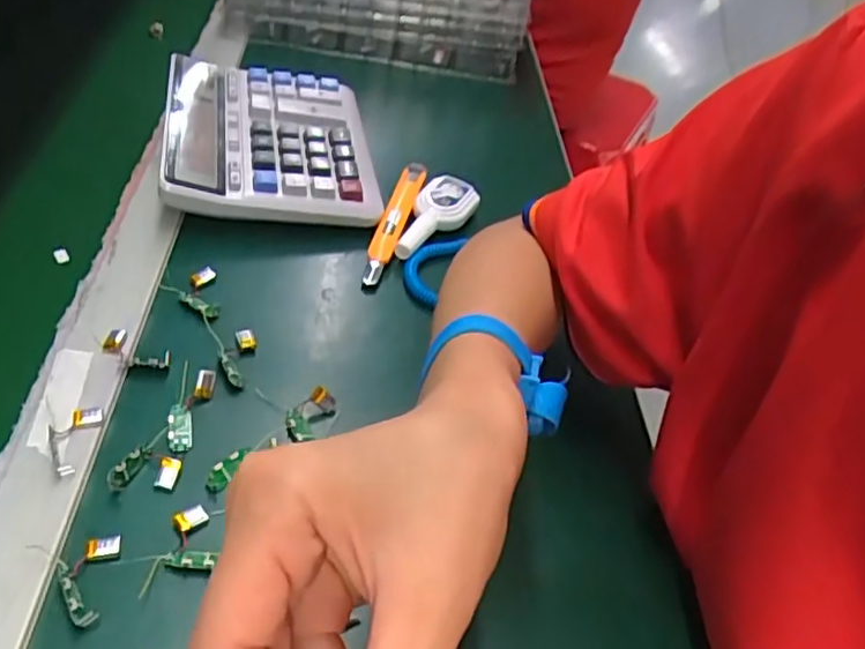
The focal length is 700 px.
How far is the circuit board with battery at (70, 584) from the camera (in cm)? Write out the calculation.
Endpoints: (110, 536), (79, 629)
Actual size ≈ 4.3 cm
Apparent size = √((110 - 79)² + (629 - 536)²) = 98 px
Distance = focal length × actual size / apparent size = 700 × 4.3 / 98 = 30.7 cm
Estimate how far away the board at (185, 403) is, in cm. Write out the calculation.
Endpoints: (201, 369), (174, 454)
Actual size ≈ 4.8 cm
Apparent size = √((201 - 174)² + (454 - 369)²) = 89 px
Distance = focal length × actual size / apparent size = 700 × 4.8 / 89 = 37.8 cm
